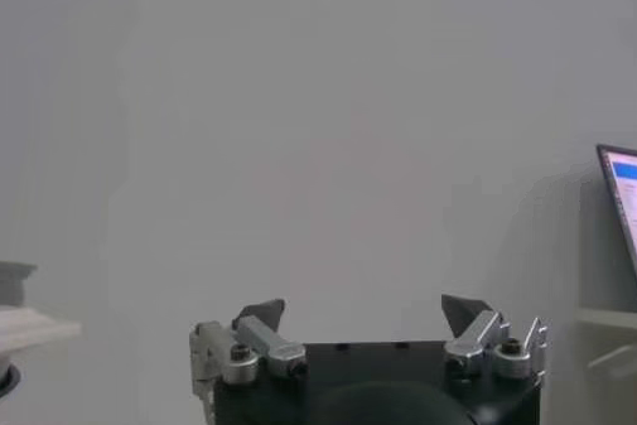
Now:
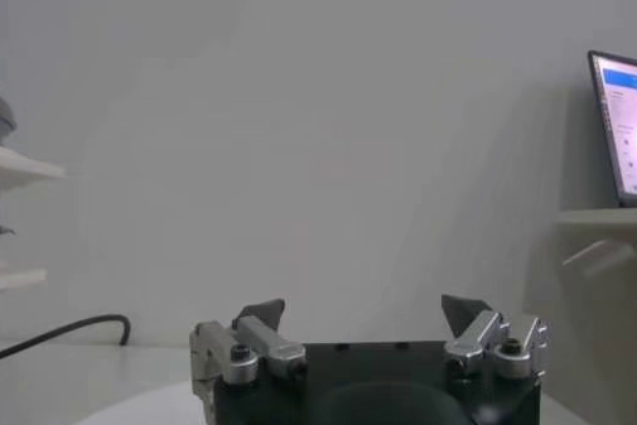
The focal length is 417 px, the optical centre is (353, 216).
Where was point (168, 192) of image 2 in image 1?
[181, 293]
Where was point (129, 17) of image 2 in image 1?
[152, 124]
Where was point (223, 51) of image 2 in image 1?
[241, 154]
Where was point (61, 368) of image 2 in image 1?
out of view
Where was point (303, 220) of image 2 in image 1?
[316, 320]
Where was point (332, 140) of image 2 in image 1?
[345, 238]
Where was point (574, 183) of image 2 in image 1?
[593, 275]
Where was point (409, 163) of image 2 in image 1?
[423, 259]
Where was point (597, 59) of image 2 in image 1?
[606, 153]
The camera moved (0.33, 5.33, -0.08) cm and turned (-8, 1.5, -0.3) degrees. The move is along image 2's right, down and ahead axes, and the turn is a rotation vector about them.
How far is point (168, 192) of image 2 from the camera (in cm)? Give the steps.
Same point in image 1: (181, 293)
Lens distortion: small
Without the rotation = (181, 293) rotated by (8, -1.5, 0.3) degrees = (171, 234)
Disparity in y = 234 − 192 = 42 px
Pixels from centre = 234 − 216 = 18 px
Depth = (focal length × move down − pixels from centre × move ahead) / disparity = (417 × 5.33 − 18 × (-0.08)) / 42 = (2222.61 − (-1.44)) / 42 = 2224.05 / 42 = 53.0 cm
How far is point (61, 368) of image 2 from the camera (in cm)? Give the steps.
Same point in image 1: out of view, so can't triangulate
Estimated depth ≈ 42.3 cm
